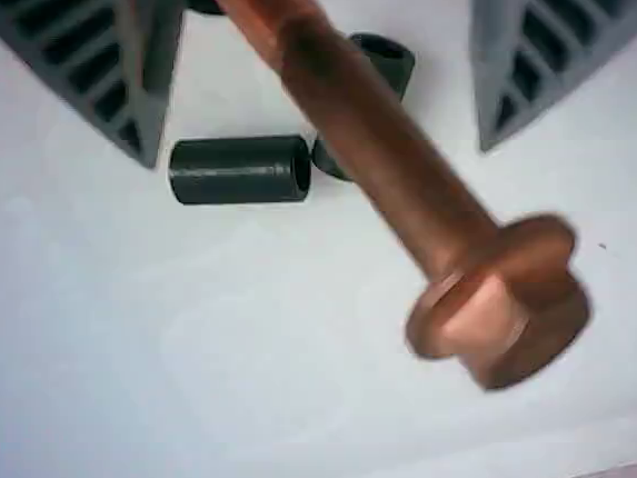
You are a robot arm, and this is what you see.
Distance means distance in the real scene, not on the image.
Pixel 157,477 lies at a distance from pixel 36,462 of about 0.06 metres.
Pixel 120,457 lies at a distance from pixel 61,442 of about 0.03 metres.
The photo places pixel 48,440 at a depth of 0.23 metres.
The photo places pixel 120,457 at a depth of 0.23 metres.
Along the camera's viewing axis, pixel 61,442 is 0.23 metres out.
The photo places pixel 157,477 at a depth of 0.23 metres.
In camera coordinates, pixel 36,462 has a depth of 0.23 metres.
